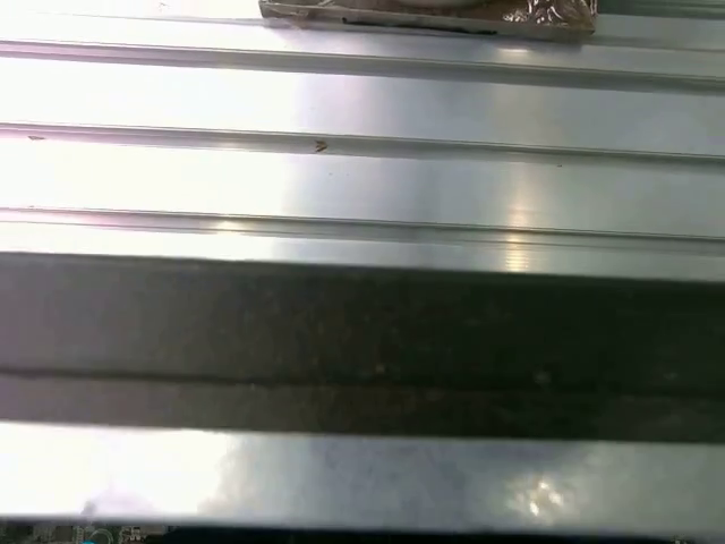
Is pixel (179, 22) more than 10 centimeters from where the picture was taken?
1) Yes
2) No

1)

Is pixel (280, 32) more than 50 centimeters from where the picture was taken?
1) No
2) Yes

1)

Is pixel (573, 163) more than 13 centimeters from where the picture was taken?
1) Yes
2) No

1)

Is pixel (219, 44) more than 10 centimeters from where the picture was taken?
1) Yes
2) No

1)

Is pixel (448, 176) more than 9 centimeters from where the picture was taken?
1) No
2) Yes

2)

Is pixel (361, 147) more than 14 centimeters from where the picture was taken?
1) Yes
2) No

1)

